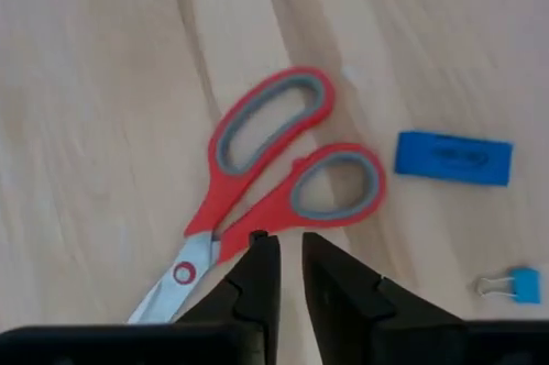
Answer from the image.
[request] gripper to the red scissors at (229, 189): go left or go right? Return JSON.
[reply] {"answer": "left"}
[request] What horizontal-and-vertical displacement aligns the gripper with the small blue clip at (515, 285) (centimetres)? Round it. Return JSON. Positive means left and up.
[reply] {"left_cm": -11, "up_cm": -5}
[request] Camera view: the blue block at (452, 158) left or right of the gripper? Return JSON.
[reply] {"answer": "right"}
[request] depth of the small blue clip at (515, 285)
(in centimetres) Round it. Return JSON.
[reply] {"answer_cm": 17}
